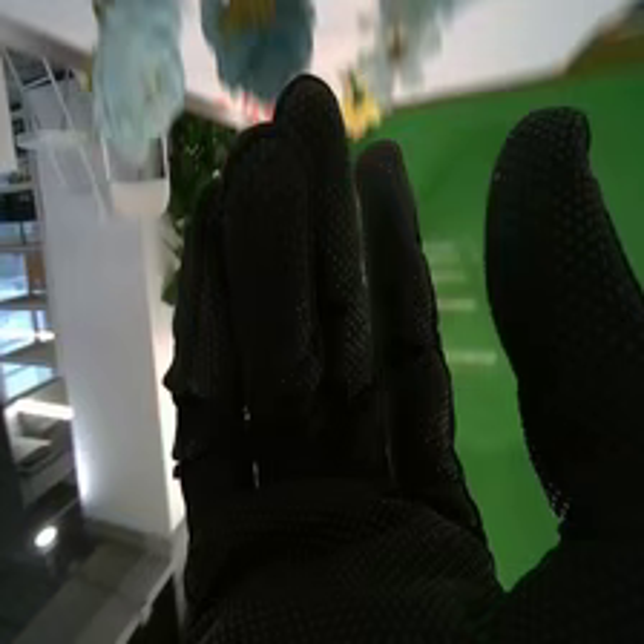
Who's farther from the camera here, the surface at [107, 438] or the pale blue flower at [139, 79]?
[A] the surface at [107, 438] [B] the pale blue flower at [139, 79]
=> [A]
